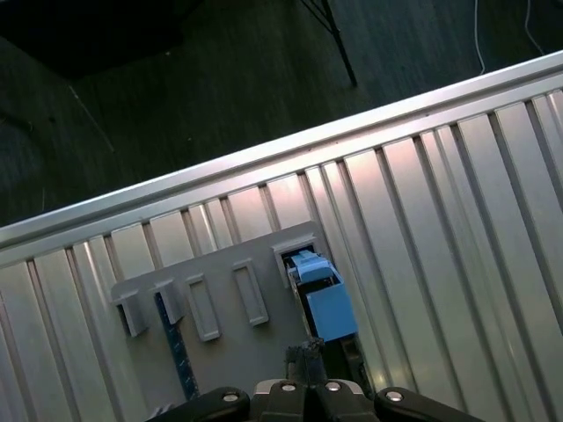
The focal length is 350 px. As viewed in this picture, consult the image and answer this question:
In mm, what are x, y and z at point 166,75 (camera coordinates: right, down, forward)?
(-388, -472, 1169)

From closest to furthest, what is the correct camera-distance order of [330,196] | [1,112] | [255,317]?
[255,317], [330,196], [1,112]

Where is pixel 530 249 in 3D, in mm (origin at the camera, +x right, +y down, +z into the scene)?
(243, 34, 336)

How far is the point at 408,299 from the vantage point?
1.097 ft

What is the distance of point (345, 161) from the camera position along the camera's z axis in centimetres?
34.0

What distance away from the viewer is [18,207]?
1.16 m

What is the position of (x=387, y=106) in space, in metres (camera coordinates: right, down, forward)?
(0.104, -0.106, 0.341)

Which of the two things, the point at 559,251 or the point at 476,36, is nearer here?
the point at 559,251

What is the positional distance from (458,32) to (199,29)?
0.90m

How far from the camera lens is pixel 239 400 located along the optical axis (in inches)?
4.07

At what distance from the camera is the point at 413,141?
34.7 centimetres

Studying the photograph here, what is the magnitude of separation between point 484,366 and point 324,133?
0.897ft

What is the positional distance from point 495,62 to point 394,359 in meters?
1.27

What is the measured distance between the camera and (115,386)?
329mm

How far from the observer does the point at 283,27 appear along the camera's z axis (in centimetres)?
118.4

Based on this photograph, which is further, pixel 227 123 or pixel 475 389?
pixel 227 123

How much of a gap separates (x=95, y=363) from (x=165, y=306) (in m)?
0.10

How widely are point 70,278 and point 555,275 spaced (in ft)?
1.54

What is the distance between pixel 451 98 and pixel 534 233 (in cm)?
15.5

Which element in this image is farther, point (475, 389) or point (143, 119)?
point (143, 119)

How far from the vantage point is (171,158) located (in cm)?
115.6

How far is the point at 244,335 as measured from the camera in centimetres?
32.3

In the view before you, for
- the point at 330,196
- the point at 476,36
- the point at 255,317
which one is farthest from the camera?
the point at 476,36
